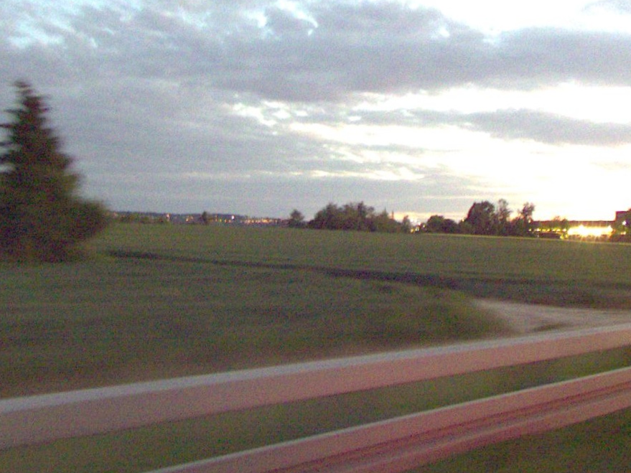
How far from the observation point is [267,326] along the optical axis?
1491 cm

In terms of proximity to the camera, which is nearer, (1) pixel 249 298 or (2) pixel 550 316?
(1) pixel 249 298

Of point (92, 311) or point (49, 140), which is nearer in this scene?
point (92, 311)

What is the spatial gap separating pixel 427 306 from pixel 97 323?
8.75 metres

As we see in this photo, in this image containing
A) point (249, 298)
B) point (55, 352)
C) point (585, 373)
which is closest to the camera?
point (585, 373)

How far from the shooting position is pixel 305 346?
1479 centimetres

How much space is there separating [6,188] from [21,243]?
9.48 feet

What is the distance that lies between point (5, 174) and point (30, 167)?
1462 millimetres

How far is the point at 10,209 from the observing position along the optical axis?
35129mm

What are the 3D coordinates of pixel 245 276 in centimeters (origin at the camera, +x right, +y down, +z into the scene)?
(-271, 150, 2740)

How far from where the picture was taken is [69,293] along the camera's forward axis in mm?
19115

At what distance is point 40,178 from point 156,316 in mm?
24057

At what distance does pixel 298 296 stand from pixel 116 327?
23.5ft

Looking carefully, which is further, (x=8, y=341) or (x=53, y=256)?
(x=53, y=256)

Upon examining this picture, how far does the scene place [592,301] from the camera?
91.4ft

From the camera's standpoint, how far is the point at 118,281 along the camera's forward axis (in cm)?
2367

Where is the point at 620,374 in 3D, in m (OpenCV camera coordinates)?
(3.96, 1.74, 9.40)

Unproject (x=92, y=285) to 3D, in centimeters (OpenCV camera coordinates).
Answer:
(-694, 148, 2194)

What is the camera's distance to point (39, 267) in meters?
30.1

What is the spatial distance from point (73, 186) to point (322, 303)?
2347 cm

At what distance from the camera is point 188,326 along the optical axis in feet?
47.3

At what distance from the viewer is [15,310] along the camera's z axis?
14793 mm

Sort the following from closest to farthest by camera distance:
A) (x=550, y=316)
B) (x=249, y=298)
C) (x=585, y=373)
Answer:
(x=585, y=373)
(x=249, y=298)
(x=550, y=316)
